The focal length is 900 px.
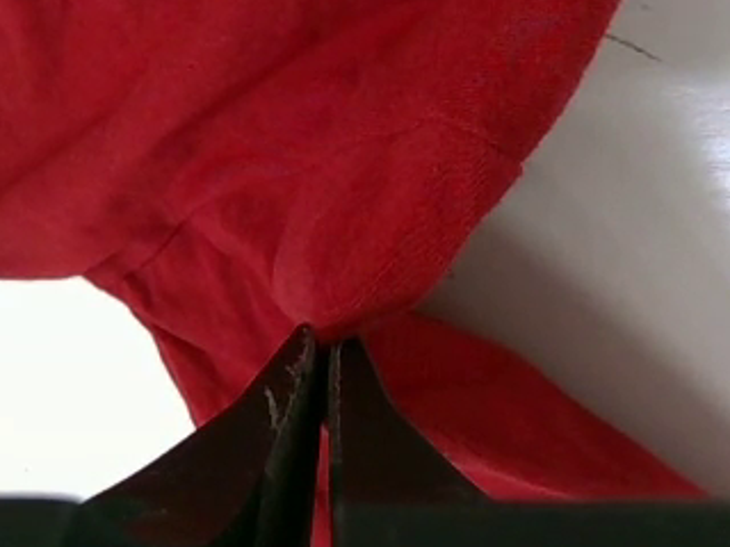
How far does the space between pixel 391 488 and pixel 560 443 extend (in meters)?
0.128

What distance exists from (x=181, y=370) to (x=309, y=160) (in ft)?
0.303

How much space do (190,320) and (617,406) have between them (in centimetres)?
12.2

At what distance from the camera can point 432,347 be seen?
0.694 ft

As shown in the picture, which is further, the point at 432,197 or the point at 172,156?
the point at 172,156

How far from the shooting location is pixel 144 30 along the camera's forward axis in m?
0.226

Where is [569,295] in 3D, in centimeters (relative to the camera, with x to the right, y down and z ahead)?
(4.5, 0.5, 19.9)

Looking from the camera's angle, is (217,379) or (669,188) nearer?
(669,188)

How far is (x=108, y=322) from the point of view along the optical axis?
0.322 meters

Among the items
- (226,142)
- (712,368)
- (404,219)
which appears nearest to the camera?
(404,219)

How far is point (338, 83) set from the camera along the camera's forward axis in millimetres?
195

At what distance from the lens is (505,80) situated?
15.9cm

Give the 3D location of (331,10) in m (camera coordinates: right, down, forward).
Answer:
(-0.007, -0.056, 0.186)

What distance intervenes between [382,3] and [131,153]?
0.087 metres

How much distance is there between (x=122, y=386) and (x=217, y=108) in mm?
161

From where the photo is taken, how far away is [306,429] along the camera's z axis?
9.9 cm

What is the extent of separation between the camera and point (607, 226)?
7.28 inches

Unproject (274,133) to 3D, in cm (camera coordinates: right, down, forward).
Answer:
(-2.1, -3.3, 21.2)

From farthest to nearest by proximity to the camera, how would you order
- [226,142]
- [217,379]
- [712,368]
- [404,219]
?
[217,379], [226,142], [712,368], [404,219]

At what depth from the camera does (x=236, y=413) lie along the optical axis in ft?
0.342

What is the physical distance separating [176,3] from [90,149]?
0.057 metres

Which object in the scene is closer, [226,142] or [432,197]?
[432,197]

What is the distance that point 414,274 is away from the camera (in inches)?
6.19
